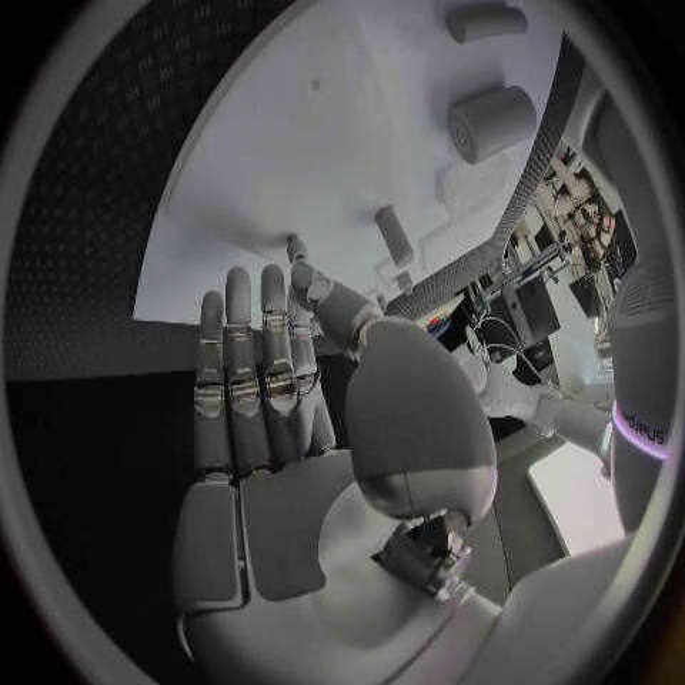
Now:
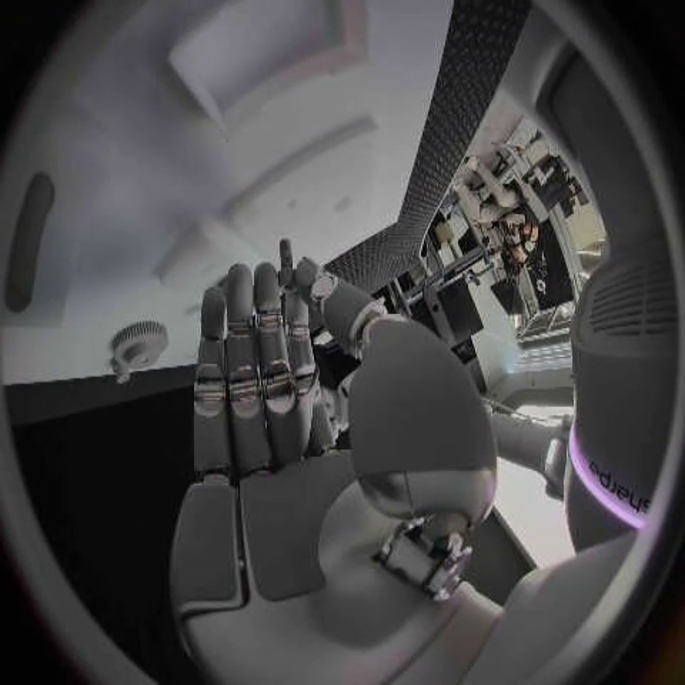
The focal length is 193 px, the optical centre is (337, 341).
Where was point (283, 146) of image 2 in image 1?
[456, 213]
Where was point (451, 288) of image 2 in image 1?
[529, 286]
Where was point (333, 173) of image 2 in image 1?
[469, 220]
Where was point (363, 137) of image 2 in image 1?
[486, 204]
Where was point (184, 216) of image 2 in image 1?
[409, 240]
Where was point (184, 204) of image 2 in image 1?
[413, 235]
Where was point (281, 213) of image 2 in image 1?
[441, 240]
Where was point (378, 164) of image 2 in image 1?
[489, 213]
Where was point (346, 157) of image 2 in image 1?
[476, 213]
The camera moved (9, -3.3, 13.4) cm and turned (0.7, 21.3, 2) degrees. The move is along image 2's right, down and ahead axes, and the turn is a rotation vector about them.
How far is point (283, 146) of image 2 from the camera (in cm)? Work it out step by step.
In image 1: (456, 213)
Lens distortion: too large to triangulate
Depth by eye ≈ 8.4 cm
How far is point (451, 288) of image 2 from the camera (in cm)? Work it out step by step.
In image 1: (529, 286)
Lens distortion: too large to triangulate
Depth by eye ≈ 112.1 cm
